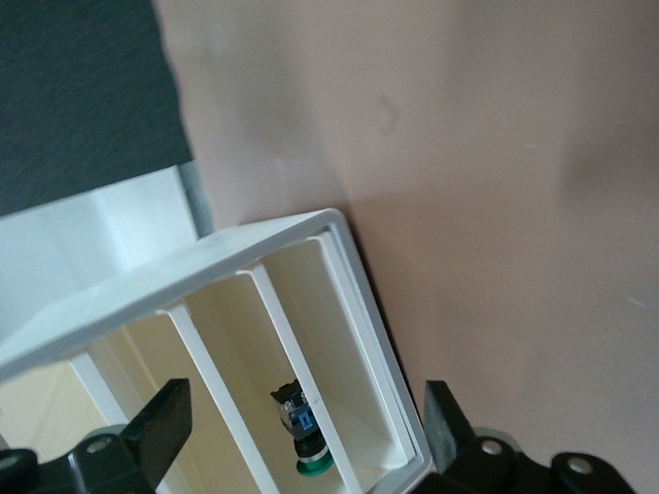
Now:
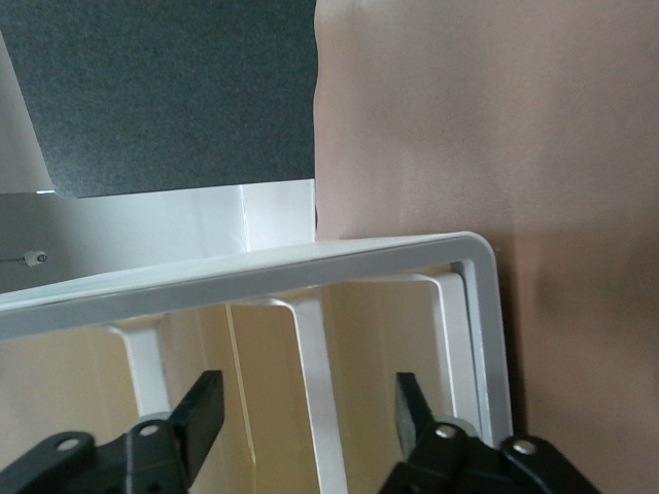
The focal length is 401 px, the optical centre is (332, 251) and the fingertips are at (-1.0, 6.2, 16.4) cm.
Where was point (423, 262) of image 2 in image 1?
[307, 231]
